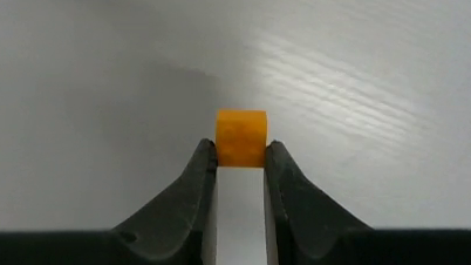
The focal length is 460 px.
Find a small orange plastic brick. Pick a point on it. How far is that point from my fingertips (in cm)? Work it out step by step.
Where the fingertips would meet: pixel (242, 153), depth ~ 14.9 cm
Small orange plastic brick: pixel (240, 129), depth ~ 14.1 cm
Forward = object depth - fingertip depth = 14.1 - 14.9 = -0.8 cm
Right of the fingertips ~ 0.0 cm
Down from the fingertips ~ -0.8 cm
Total distance = sqrt(forward**2 + right**2 + down**2) = sqrt((-0.8)**2 + 0.0**2 + (-0.8)**2) = 1.1 cm
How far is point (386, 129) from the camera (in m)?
0.204
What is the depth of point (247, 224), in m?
0.203
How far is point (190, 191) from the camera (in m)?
0.100
